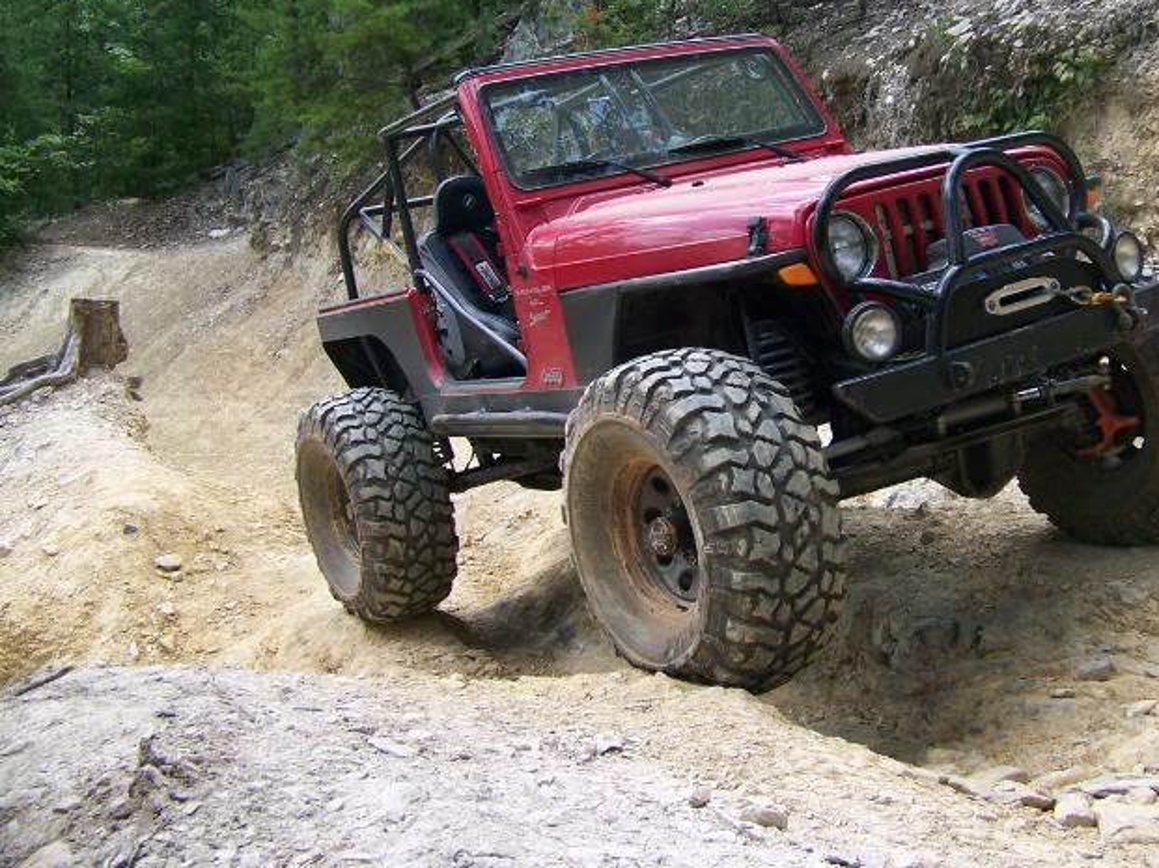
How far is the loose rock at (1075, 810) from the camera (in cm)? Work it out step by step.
Opposite edges: (1052, 814), (1097, 814)
Actual span ≈ 8.6 cm
Span in pixels = 1097 - 1052 = 45 px
Focal length ≈ 1510 px
Depth = focal length × actual span / span in pixels = 1510 × 8.6 / 45 = 288.6 cm
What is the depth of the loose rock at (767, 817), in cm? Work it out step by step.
Opposite edges: (741, 811), (788, 819)
Actual span ≈ 9.2 cm
Span in pixels = √((788 - 741)² + (819 - 811)²) = 48 px
Depth = focal length × actual span / span in pixels = 1510 × 9.2 / 48 = 289.4 cm
